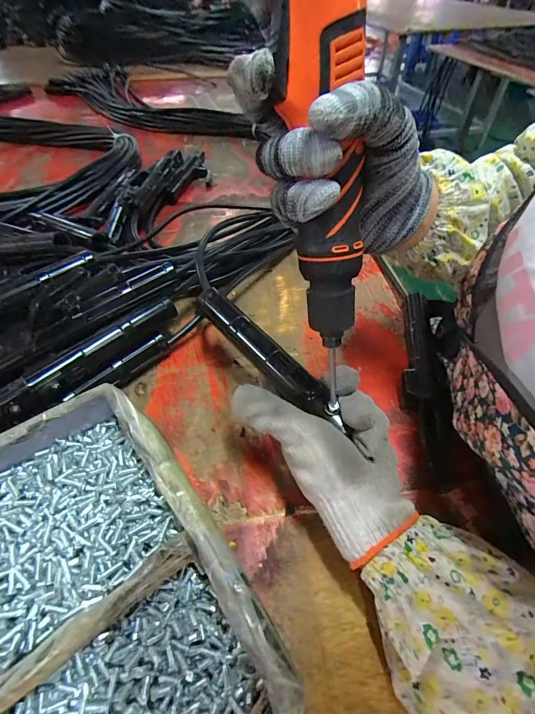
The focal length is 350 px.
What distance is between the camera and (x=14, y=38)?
177.1cm

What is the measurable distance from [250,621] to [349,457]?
0.113 metres

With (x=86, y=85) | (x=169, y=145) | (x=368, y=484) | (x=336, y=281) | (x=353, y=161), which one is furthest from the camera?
(x=86, y=85)

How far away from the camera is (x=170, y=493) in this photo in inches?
9.65

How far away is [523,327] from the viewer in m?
0.188

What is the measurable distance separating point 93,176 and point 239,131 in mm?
388

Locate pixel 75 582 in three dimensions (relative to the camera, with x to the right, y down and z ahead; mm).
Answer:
(-127, 148, 230)

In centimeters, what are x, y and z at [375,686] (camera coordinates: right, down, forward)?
(6.6, 20.3, 21.8)

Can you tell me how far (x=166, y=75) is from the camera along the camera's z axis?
4.316ft

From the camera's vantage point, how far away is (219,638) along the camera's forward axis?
0.705 feet

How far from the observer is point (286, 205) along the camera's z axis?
0.635 feet

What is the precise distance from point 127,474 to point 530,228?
1.026 ft

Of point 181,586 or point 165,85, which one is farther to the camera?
point 165,85

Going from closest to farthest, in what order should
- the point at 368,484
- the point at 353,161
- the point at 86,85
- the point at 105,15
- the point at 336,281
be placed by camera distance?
the point at 353,161 → the point at 336,281 → the point at 368,484 → the point at 86,85 → the point at 105,15

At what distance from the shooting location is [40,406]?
0.312 meters

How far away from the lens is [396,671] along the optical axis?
8.32 inches

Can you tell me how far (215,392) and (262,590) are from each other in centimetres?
17.8

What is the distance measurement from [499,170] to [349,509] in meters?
0.288

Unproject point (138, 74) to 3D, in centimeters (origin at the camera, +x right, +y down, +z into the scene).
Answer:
(-47.0, -102.3, 125.1)

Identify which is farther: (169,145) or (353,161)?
(169,145)

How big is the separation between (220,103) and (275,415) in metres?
1.119

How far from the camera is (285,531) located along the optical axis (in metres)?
0.276

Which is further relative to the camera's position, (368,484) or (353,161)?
(368,484)
